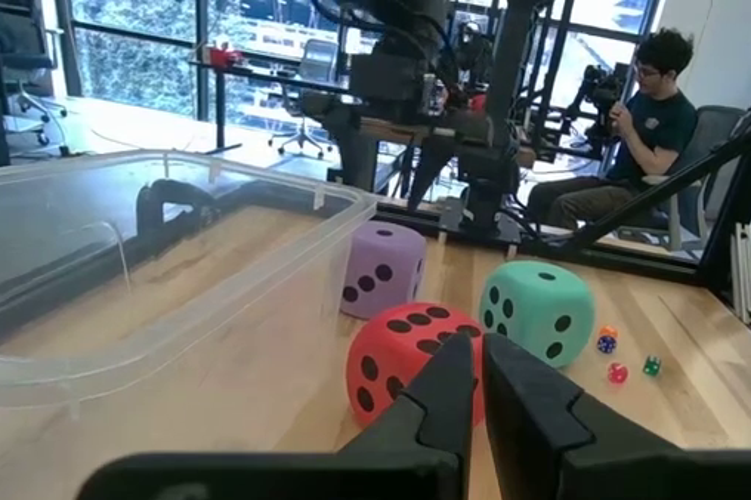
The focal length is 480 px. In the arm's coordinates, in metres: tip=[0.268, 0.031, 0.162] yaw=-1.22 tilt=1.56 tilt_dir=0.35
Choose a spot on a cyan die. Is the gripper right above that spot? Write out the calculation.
Cyan die: at (538, 305)
Where the gripper would land: below the image
Error right in the image ≈ 0.093 m
Error up in the image ≈ 0.281 m
Image right, in the arm's axes = (cos(yaw), sin(yaw)) = (cos(-1.22), sin(-1.22)) = (0.344, -0.939)
Image up, in the arm's axes = (-sin(yaw), cos(yaw)) = (0.939, 0.344)
Move = error right × image right + error up × image up = 0.093 × (0.344, -0.939) + 0.281 × (0.939, 0.344) = (0.296, 0.009) m
Target = tip + move = (0.268, 0.031) + (0.296, 0.009) = (0.564, 0.040) m
Distance to move = √(0.296² + 0.009²) = 0.296 m
Lined up (within 0.02 m)? 0.296 ≥ 0.02, so no
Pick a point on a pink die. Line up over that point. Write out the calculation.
Pink die: at (386, 253)
Where the gripper would land: below the image
Error right in the image ≈ -0.045 m
Error up in the image ≈ 0.327 m
Image right, in the arm's axes = (cos(yaw), sin(yaw)) = (cos(-1.22), sin(-1.22)) = (0.344, -0.939)
Image up, in the arm's axes = (-sin(yaw), cos(yaw)) = (0.939, 0.344)
Move = error right × image right + error up × image up = -0.045 × (0.344, -0.939) + 0.327 × (0.939, 0.344) = (0.292, 0.155) m
Target = tip + move = (0.268, 0.031) + (0.292, 0.155) = (0.560, 0.186) m
Distance to move = √(0.292² + 0.155²) = 0.331 m
Lined up to begin with (within 0.02 m)? 0.331 ≥ 0.02, so no
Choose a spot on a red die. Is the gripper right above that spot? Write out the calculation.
Red die: at (396, 342)
Where the gripper would land: below the image
Error right in the image ≈ -0.022 m
Error up in the image ≈ 0.173 m
Image right, in the arm's axes = (cos(yaw), sin(yaw)) = (cos(-1.22), sin(-1.22)) = (0.344, -0.939)
Image up, in the arm's axes = (-sin(yaw), cos(yaw)) = (0.939, 0.344)
Move = error right × image right + error up × image up = -0.022 × (0.344, -0.939) + 0.173 × (0.939, 0.344) = (0.155, 0.080) m
Target = tip + move = (0.268, 0.031) + (0.155, 0.080) = (0.423, 0.111) m
Distance to move = √(0.155² + 0.080²) = 0.174 m
Lined up (within 0.02 m)? 0.174 ≥ 0.02, so no
